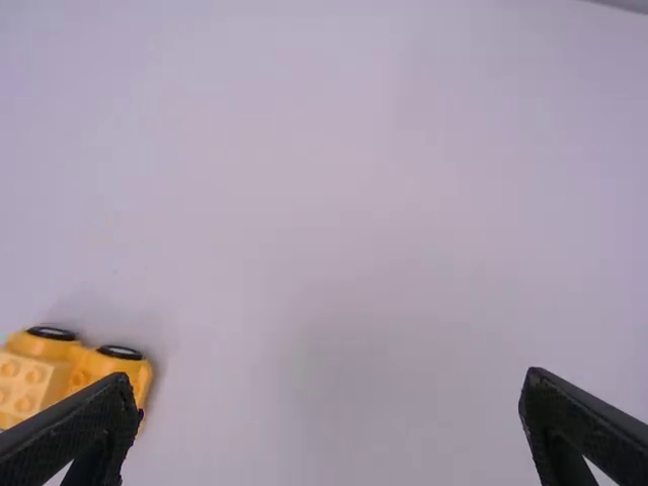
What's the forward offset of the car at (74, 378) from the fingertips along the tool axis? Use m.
0.112
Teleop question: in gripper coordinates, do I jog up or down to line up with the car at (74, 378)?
down
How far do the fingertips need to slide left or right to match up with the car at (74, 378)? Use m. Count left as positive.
+0.156
